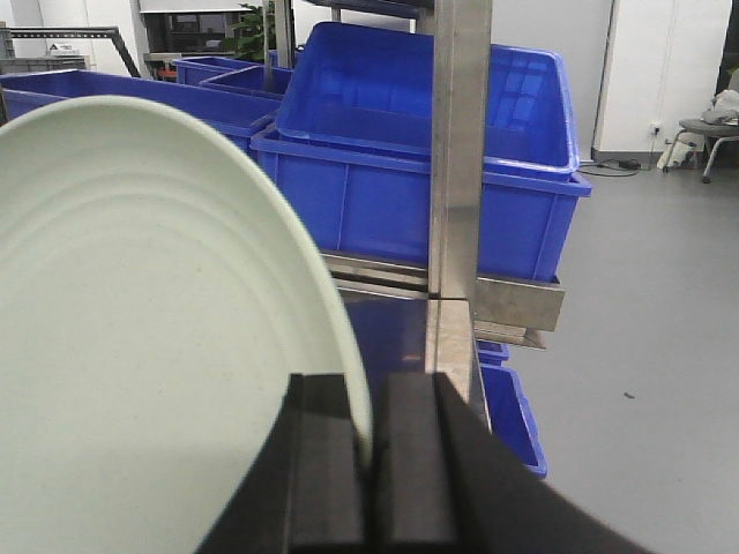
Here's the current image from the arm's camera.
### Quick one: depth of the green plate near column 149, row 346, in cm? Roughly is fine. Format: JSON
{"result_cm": 17}

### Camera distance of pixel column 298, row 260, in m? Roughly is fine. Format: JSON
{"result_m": 0.13}

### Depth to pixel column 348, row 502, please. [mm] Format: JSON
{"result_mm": 80}

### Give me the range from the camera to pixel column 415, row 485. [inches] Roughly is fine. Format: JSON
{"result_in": 3}

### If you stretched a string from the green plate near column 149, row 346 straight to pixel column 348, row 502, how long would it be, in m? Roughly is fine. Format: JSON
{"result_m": 0.11}

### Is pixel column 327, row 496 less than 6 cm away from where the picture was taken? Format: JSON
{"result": false}

